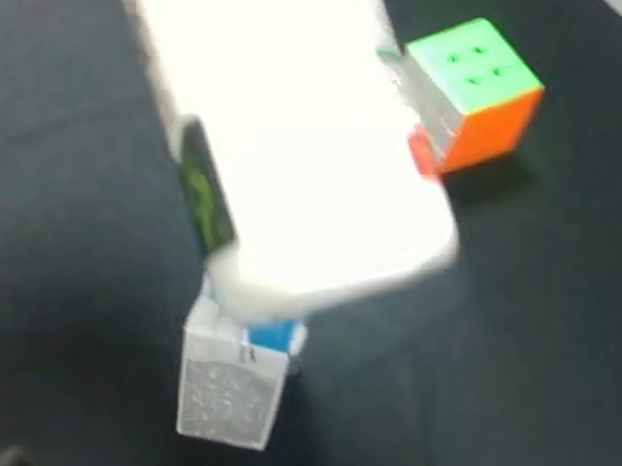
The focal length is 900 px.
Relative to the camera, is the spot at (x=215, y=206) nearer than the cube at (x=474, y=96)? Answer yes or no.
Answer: Yes
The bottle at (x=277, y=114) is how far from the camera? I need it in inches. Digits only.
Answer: 7.1
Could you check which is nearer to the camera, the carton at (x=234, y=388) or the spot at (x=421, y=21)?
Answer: carton at (x=234, y=388)
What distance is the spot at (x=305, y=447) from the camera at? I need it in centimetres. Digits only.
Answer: 41.6
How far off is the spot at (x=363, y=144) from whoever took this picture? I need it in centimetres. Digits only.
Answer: 18.0
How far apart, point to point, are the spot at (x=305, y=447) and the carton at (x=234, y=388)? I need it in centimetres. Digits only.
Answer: 7.5
